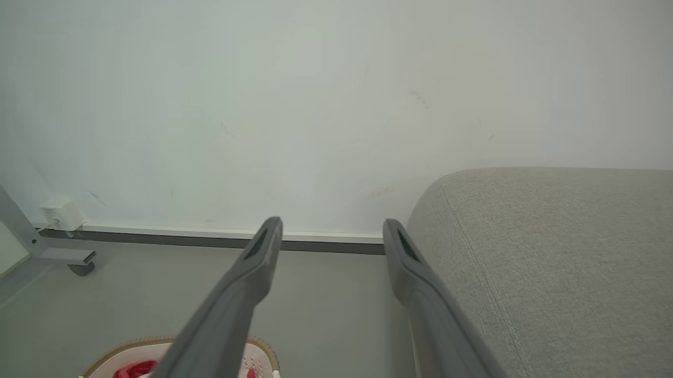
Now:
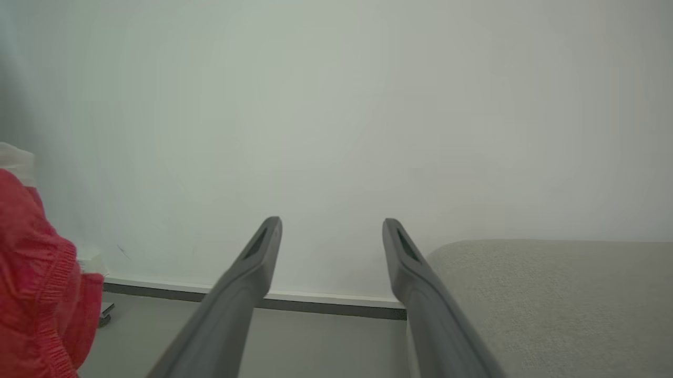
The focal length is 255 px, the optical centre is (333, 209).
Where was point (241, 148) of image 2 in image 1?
[211, 67]
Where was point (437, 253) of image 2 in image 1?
[439, 182]
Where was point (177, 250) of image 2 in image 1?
[155, 193]
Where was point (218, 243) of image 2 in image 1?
[198, 183]
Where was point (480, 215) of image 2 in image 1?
[486, 143]
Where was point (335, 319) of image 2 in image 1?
[329, 257]
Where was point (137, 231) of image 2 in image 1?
[107, 173]
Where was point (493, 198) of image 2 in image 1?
[502, 123]
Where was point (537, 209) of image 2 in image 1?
[548, 135]
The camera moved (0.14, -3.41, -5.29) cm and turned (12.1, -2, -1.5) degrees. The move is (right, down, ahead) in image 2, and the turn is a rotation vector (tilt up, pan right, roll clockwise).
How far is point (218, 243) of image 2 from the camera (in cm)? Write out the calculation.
Match in image 1: (198, 183)
Lens distortion: small
With the camera's turn undone = (198, 183) rotated by (-12.1, 2, 1.5) degrees = (209, 234)
Shift in x = 209 - 218 = -9 px, too small to triangulate
Depth ≈ 75.0 cm
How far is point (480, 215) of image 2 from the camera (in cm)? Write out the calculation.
Match in image 1: (486, 143)
Lens distortion: small
With the camera's turn undone = (486, 143) rotated by (-12.1, 2, 1.5) degrees = (495, 202)
Shift in x = 495 - 480 = 15 px
Pixels from centre = 495 - 333 = 162 px
Depth = (focal length · move right - pixels from centre · move ahead) / shift = (255 · 0.14 - 162 · (-5.29)) / 15 = (35.7 - (-856.98)) / 15 = 892.68 / 15 = 59.5 cm
